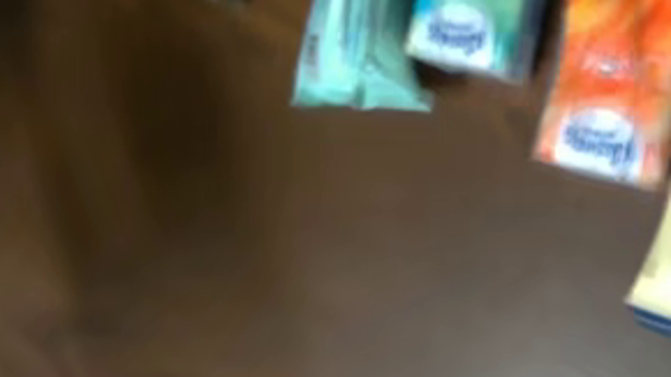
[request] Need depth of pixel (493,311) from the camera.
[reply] Relative to the camera, pixel (493,311) sits at a depth of 329 mm.
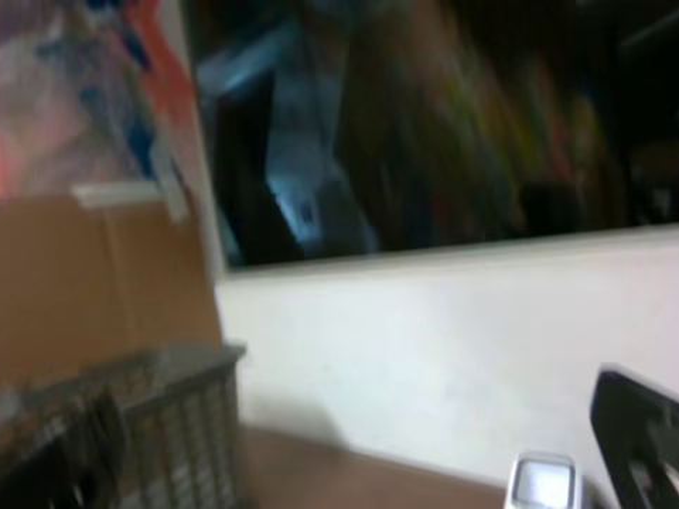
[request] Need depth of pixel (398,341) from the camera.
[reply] Relative to the camera, pixel (398,341) sits at a depth of 827 mm.
